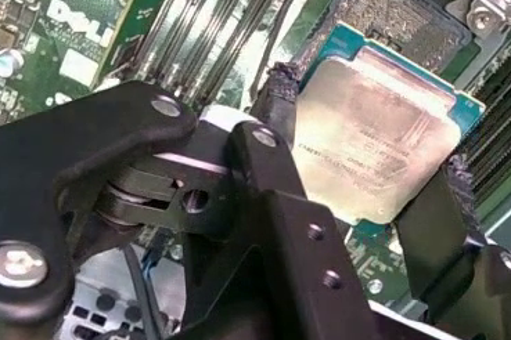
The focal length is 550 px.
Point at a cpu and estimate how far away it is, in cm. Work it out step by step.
Location: (388, 122)
Endpoints: (298, 92), (433, 173)
Size in pixels = sqrt((433 - 298)^2 + (173 - 92)^2) = 157 px
Real size ≈ 4.2 cm
Depth = focal length * real size / size in pixels = 550 * 4.2 / 157 = 14.7 cm
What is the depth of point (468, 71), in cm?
21.3
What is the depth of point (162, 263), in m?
0.30
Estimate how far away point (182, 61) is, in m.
0.21
